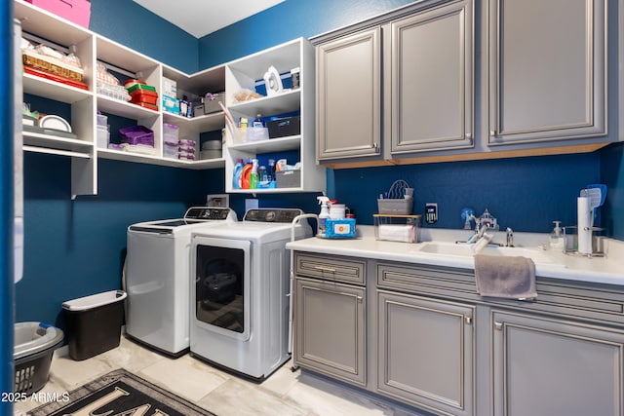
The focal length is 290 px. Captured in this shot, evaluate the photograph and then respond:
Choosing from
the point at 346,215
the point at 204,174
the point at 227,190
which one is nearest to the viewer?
the point at 346,215

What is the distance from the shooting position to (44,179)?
2.13m

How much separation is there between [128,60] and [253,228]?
1841 mm

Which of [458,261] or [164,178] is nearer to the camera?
[458,261]

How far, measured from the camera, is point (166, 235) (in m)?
2.18

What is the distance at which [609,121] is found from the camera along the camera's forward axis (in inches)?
52.9

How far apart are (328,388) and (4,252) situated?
1870mm

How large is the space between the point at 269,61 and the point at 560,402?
2839 mm

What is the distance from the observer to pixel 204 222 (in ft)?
8.40

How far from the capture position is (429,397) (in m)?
1.48

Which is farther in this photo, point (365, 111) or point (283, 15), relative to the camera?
point (283, 15)

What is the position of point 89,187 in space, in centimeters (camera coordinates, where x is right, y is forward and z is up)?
(-165, 215, 15)

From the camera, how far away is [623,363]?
3.66 feet

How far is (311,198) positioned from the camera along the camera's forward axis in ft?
8.27

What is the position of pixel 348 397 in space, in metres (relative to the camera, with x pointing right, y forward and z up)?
(0.22, 1.77, -1.16)

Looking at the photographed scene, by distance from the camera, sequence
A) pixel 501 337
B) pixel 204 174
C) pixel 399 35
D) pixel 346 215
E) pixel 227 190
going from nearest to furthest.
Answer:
pixel 501 337 → pixel 399 35 → pixel 346 215 → pixel 227 190 → pixel 204 174

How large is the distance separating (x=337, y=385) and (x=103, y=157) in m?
2.55

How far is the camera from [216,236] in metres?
2.02

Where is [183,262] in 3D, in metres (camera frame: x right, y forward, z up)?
(-0.97, 2.19, -0.41)

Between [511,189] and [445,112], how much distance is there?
64 centimetres

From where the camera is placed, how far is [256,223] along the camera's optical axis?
2.51m

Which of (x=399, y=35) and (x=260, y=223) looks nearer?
(x=399, y=35)

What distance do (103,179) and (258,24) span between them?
6.68ft
